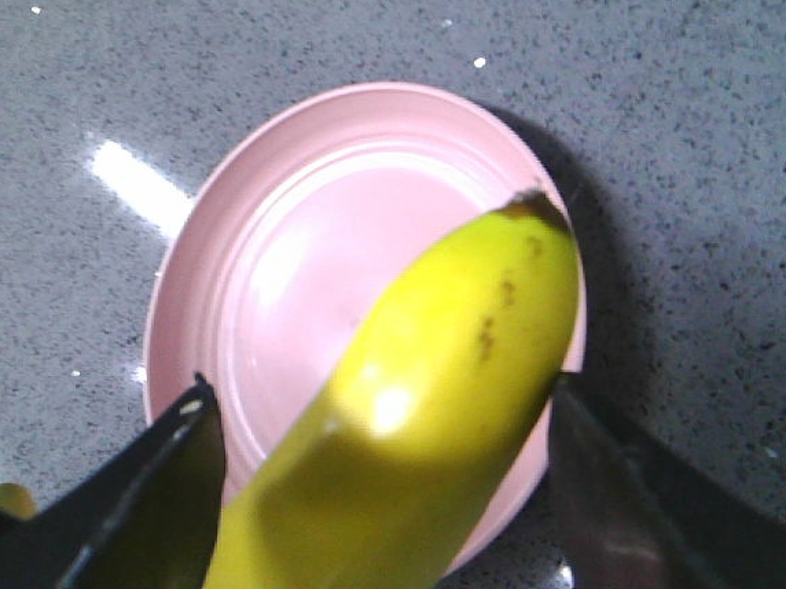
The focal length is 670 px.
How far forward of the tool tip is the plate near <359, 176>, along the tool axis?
19 centimeters

